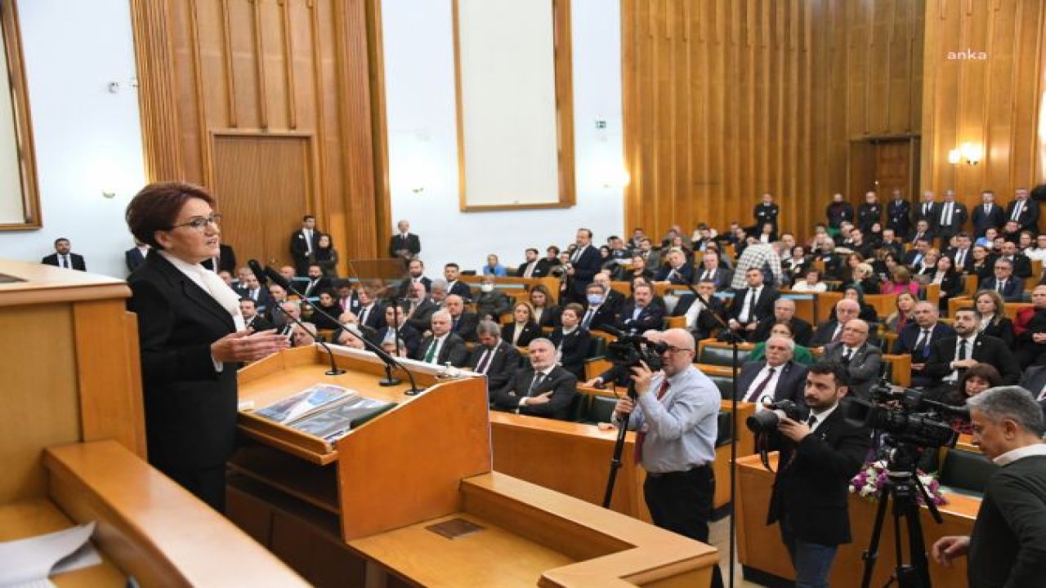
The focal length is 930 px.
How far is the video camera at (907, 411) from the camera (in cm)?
287.5
